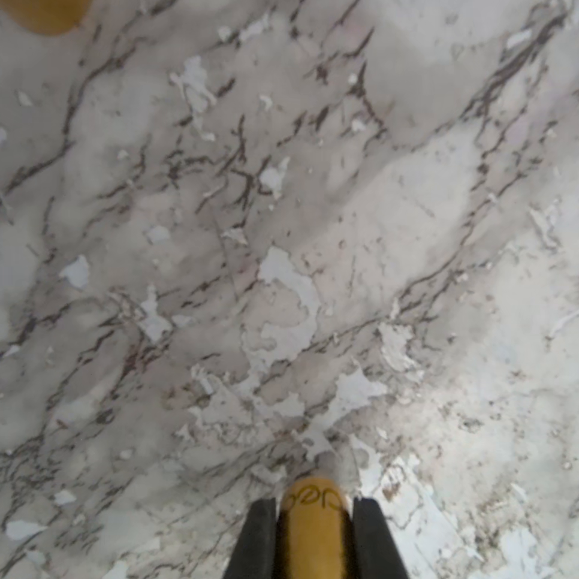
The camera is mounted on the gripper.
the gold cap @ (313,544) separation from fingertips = 2 cm
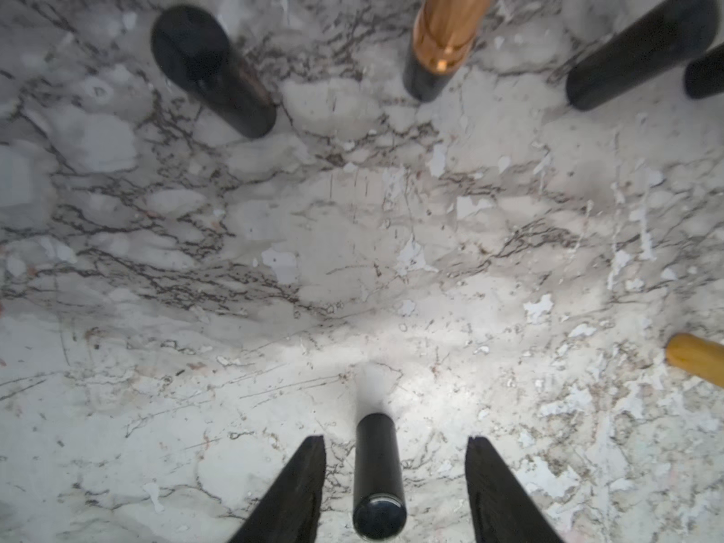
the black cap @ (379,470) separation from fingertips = 3 cm
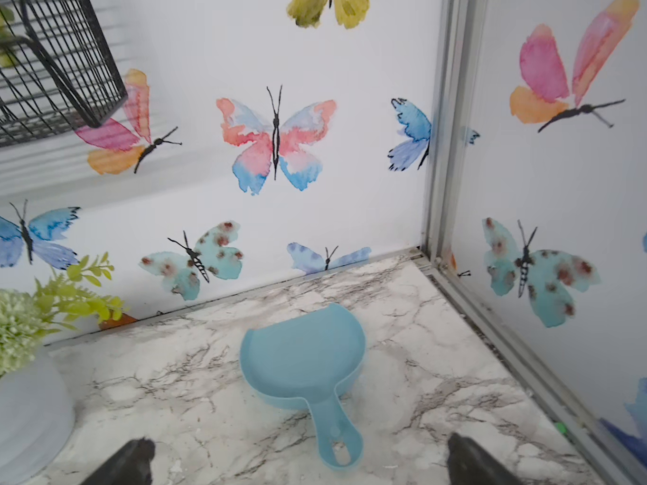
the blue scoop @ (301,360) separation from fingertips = 27 cm
